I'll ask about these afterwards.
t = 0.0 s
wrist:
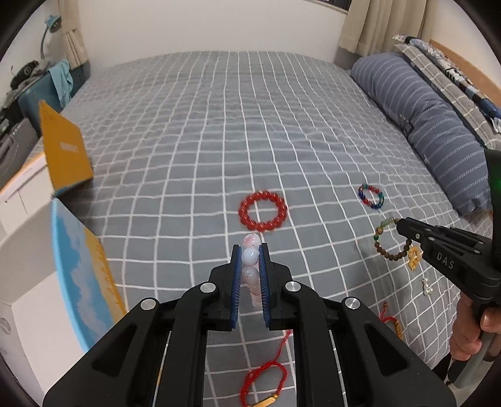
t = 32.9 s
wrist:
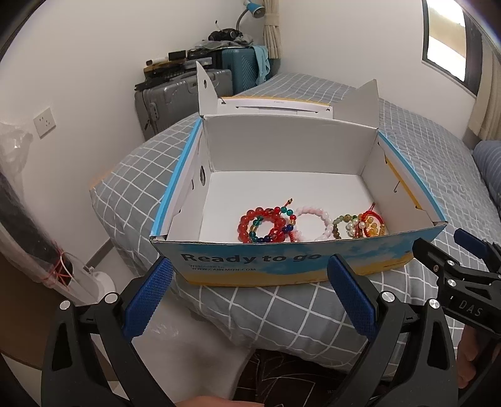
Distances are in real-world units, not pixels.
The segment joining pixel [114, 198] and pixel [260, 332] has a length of 375 millimetres.
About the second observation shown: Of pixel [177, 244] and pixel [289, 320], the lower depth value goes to pixel [177, 244].
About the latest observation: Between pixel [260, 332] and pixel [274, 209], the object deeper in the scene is pixel [274, 209].
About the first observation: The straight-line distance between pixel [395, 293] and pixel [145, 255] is 386 millimetres.
